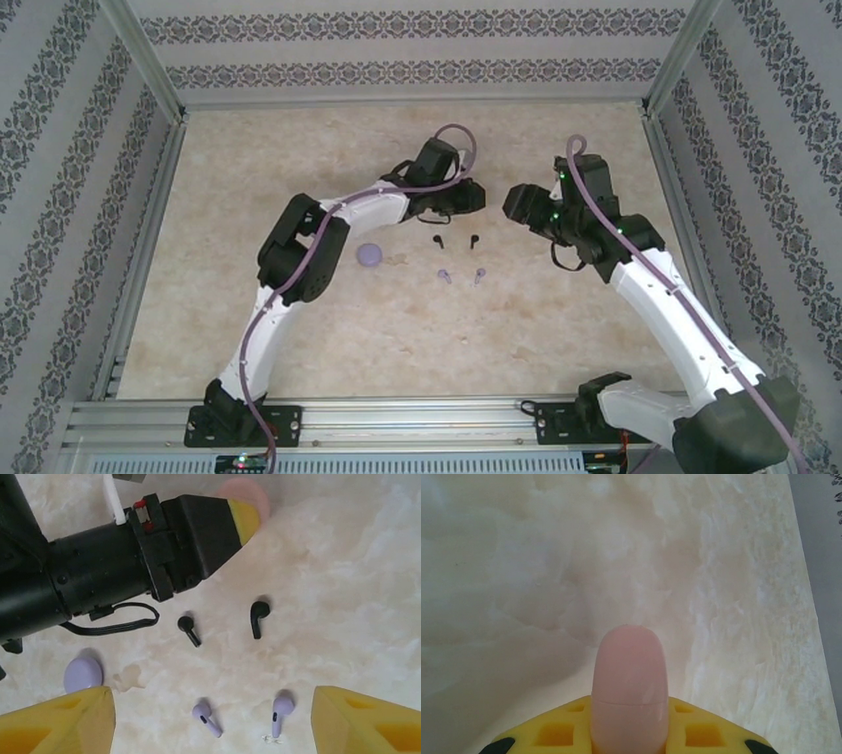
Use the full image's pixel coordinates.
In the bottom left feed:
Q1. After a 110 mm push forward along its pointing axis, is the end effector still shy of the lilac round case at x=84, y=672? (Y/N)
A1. Y

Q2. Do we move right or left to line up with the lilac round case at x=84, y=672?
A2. left

